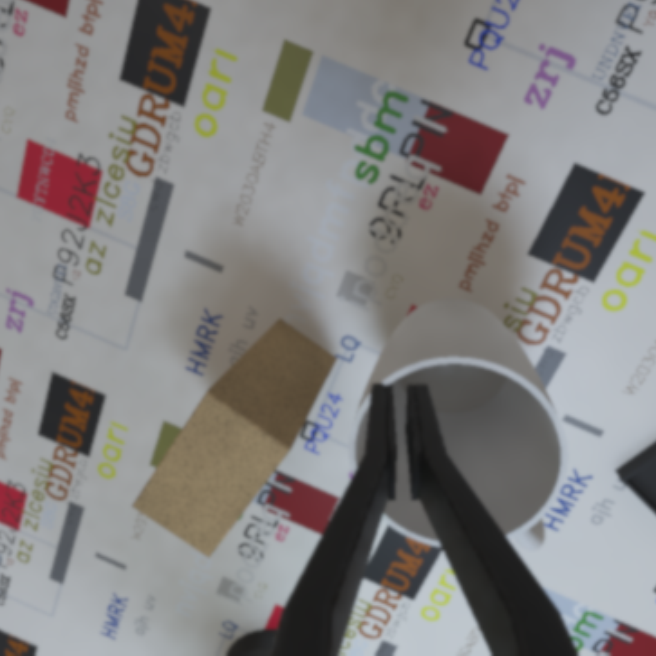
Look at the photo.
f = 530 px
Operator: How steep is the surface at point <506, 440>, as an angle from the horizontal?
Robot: 86°
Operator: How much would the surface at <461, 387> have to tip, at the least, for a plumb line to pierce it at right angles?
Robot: 0°
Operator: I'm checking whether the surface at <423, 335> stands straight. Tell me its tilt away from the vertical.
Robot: 2°
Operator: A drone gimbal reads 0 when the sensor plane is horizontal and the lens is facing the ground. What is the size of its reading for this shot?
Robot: 22°
